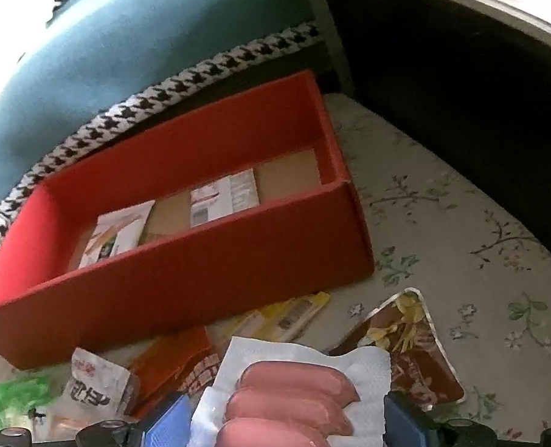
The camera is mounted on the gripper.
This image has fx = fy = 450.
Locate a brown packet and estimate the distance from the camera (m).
(412, 355), 0.204 metres
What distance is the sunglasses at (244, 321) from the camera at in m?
Not visible
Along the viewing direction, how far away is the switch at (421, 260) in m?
No switch visible
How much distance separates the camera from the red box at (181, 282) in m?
0.254 metres
